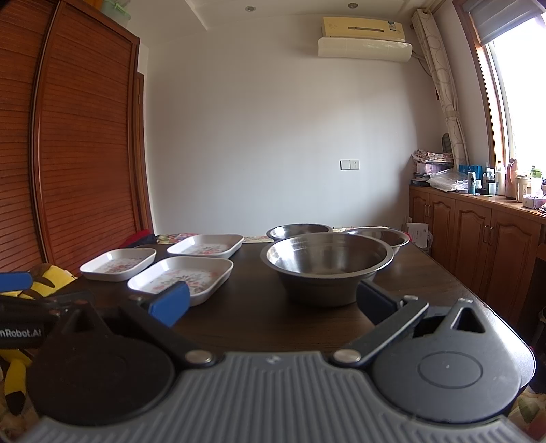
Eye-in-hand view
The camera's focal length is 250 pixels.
Estimate the distance from the camera to the point at (355,322).

250 millimeters

Give the depth of the point at (300,317) relative to the camera.

272 millimeters

Distance of the point at (274,212) from the lens?

2213 millimeters

What distance separates the point at (86,201) from the camera?

897 millimeters

From the camera's point of view, is the point at (365,267) or the point at (274,139) farther away?

the point at (274,139)

camera to the point at (205,162) distance pls

2178 millimeters

What distance separates the point at (274,139) from the point at (365,267)?

1939 millimeters

